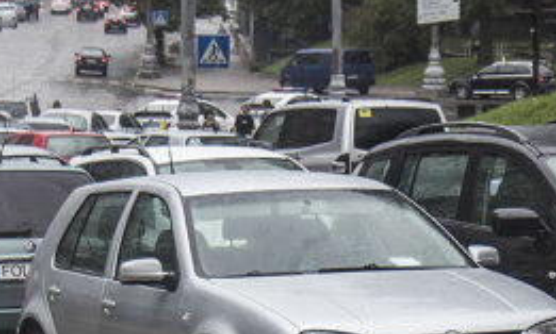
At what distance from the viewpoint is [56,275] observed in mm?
11694

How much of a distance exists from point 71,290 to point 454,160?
3.21m

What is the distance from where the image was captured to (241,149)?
18809mm

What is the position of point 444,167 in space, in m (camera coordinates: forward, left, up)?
(13.71, -1.06, 0.00)

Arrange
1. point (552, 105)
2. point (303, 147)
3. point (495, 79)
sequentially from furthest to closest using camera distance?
point (495, 79) > point (552, 105) > point (303, 147)

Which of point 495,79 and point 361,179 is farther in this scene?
point 495,79

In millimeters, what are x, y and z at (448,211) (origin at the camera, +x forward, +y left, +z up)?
(13573, -1079, -283)

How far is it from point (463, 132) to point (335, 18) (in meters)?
42.9

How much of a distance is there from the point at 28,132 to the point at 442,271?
22.7m

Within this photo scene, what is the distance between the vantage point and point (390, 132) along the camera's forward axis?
2757cm

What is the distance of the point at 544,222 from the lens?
12.5 metres

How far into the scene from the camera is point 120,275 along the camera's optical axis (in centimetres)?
1051

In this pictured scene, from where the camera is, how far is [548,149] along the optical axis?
12972 millimetres

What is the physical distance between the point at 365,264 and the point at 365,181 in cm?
103

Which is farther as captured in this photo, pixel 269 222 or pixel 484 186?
pixel 484 186

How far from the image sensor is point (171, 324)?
10227 millimetres

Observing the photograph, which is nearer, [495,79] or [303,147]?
[303,147]

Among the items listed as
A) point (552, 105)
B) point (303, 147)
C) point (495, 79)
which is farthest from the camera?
point (495, 79)

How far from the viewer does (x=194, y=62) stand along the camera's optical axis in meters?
38.9

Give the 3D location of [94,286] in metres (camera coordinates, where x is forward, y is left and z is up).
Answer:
(11.17, 0.96, -0.62)

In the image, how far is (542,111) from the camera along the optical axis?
41313 millimetres

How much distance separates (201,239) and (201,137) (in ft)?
56.4

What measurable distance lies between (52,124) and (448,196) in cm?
3153
